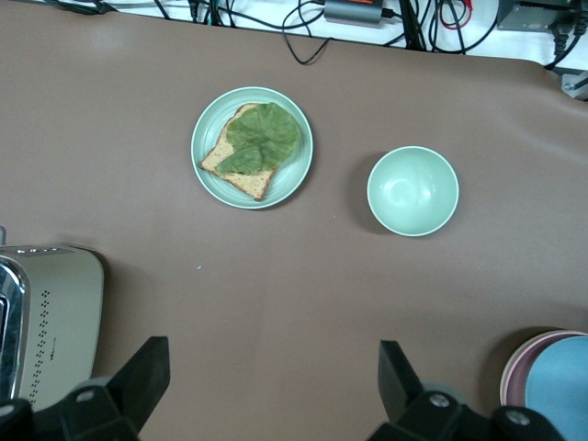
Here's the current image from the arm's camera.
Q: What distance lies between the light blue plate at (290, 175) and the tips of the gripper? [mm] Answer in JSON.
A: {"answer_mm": 443}
